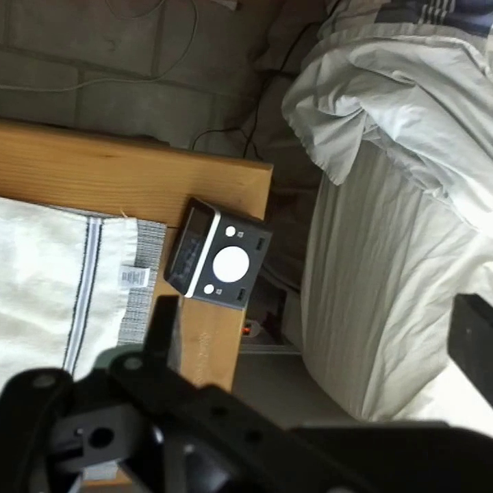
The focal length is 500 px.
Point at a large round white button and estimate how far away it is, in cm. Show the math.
Pixel: (230, 261)
Opposite edges: (212, 264), (248, 264)
Apparent span = 248 - 212 = 36 px
Real span ≈ 4.0 cm
Depth = focal length * real span / apparent span = 500 * 4.0 / 36 = 55.6 cm
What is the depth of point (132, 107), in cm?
114.1
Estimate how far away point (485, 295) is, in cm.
70.1
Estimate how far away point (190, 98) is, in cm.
117.1
